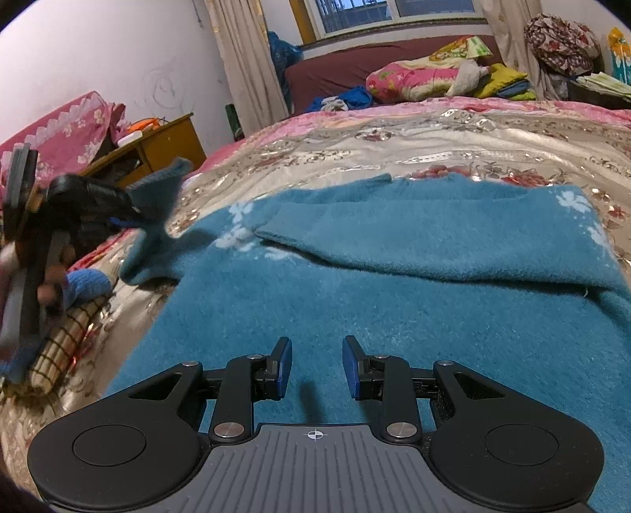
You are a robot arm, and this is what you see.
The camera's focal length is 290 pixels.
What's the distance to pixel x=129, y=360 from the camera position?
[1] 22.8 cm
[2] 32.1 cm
1
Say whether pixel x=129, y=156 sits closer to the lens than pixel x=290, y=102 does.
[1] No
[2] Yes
2
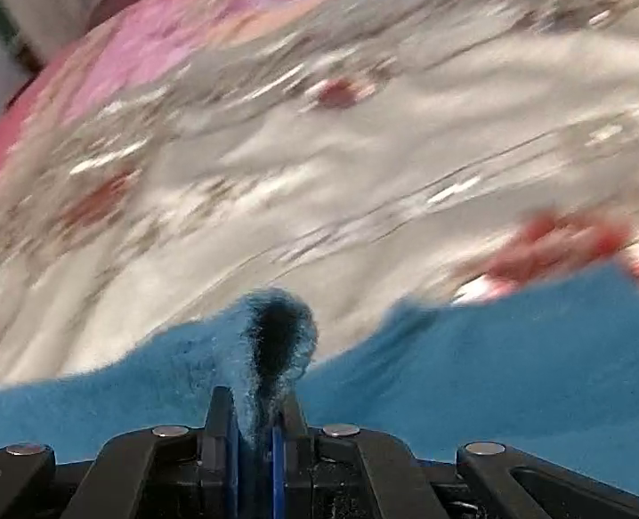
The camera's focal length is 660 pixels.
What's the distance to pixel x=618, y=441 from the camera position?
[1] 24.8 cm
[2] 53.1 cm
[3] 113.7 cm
1
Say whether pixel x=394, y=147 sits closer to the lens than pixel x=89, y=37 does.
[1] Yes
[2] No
1
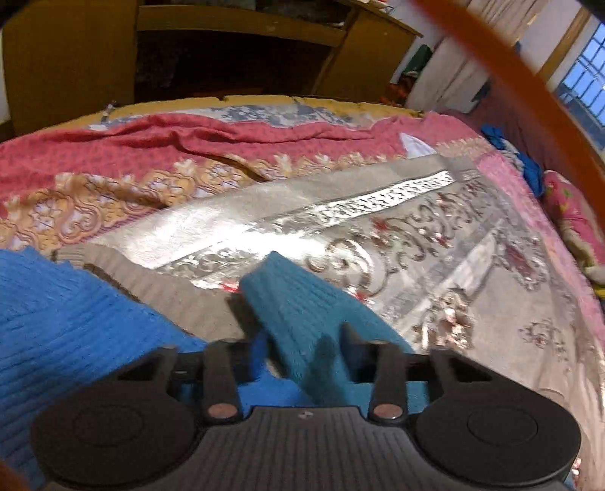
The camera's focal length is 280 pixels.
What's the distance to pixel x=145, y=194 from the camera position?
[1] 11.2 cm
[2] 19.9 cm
2
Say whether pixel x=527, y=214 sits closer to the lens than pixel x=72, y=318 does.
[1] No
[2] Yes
1
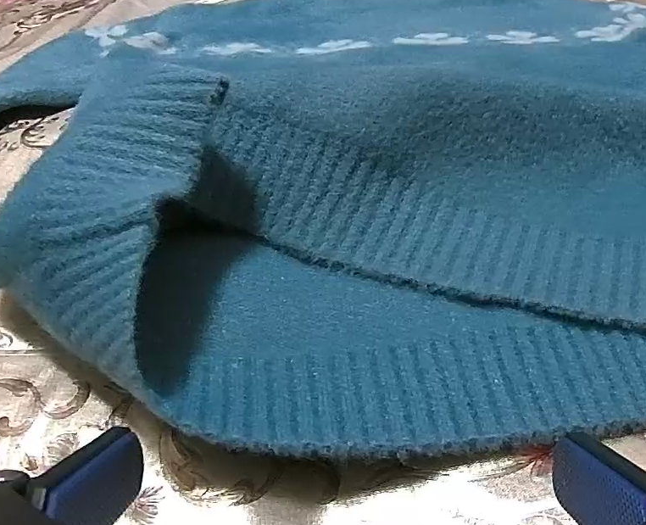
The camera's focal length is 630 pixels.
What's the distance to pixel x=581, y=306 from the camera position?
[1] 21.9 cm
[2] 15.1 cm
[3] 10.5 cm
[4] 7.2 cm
1
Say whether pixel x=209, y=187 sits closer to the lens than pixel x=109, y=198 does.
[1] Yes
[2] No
2
